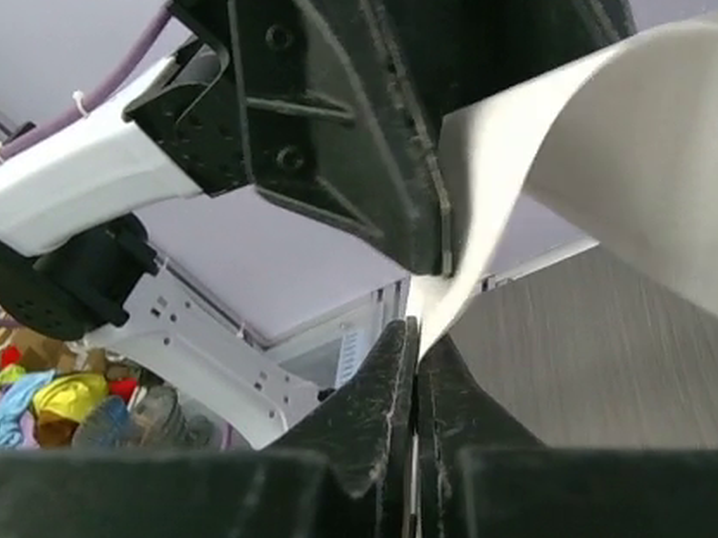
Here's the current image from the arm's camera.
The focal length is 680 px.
nearer the camera? the spot at (x=568, y=476) or the spot at (x=235, y=25)
Use a full sentence. Answer: Between the spot at (x=568, y=476) and the spot at (x=235, y=25), the lens is nearest to the spot at (x=568, y=476).
nearer the camera? the spot at (x=282, y=109) or the spot at (x=491, y=338)
Use a full sentence. Answer: Between the spot at (x=282, y=109) and the spot at (x=491, y=338), the lens is nearest to the spot at (x=282, y=109).
nearer the camera? the spot at (x=187, y=330) or the spot at (x=337, y=380)
Use a full sentence. Answer: Between the spot at (x=187, y=330) and the spot at (x=337, y=380), the lens is nearest to the spot at (x=187, y=330).
Checking: how far is the spot at (x=337, y=380) from the spot at (x=568, y=476)? Use a full sentence. Answer: The estimated distance from the spot at (x=568, y=476) to the spot at (x=337, y=380) is 84.0 cm.
quick q: the spot at (x=468, y=50) under 10 cm from the cam? Return a boolean. Answer: False
